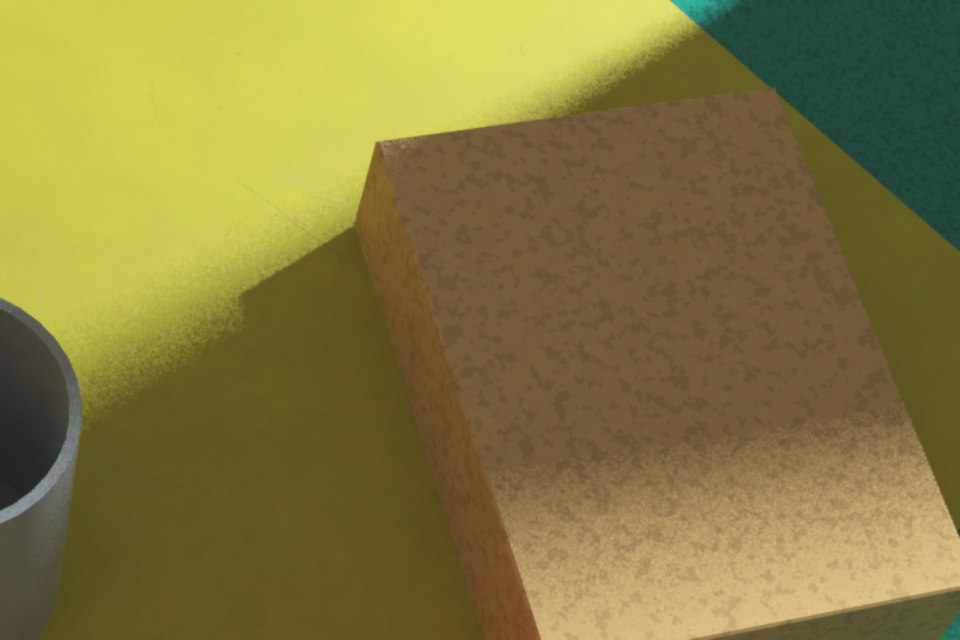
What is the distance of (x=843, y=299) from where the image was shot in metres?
0.835

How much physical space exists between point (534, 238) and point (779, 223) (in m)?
0.075

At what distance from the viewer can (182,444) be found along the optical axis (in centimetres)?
82.1

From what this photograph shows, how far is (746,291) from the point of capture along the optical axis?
83.0 cm

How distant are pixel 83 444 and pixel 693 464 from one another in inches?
6.84

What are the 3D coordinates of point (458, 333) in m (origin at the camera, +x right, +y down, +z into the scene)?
(-0.006, 0.004, 0.804)

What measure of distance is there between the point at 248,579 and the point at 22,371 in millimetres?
98

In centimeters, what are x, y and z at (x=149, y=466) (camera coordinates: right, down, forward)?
(-9.4, 4.2, 81.6)

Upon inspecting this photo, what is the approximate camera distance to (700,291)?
32.56 inches

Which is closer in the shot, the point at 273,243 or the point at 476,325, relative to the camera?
the point at 476,325

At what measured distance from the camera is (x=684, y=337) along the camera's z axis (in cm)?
81.8

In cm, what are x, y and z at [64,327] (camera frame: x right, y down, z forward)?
(-12.1, 0.2, 83.5)

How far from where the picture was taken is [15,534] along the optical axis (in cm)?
70.7

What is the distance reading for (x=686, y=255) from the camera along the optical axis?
32.79 inches

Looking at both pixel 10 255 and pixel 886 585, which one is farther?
pixel 10 255

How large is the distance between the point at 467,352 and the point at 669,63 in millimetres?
170

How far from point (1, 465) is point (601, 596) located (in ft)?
0.561

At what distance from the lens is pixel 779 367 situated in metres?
0.818

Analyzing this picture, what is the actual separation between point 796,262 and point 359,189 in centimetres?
13.8

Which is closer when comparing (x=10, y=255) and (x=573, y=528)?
(x=573, y=528)

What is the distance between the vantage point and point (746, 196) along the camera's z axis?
2.783 ft
